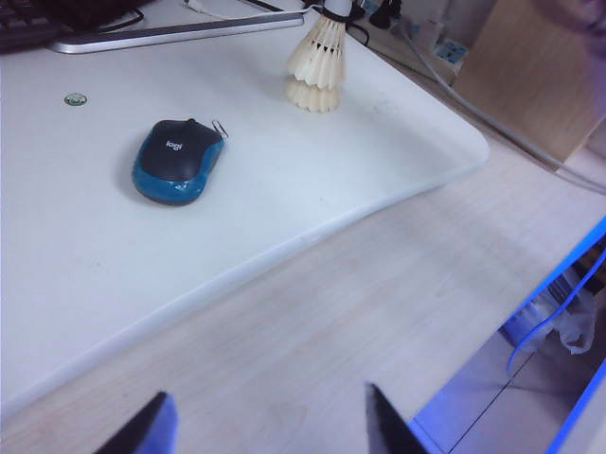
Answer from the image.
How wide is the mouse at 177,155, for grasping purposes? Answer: 54 mm
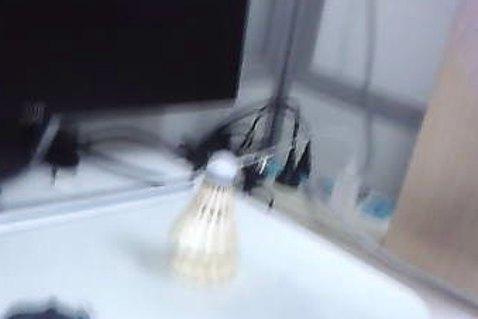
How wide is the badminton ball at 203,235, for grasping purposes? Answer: 48 mm
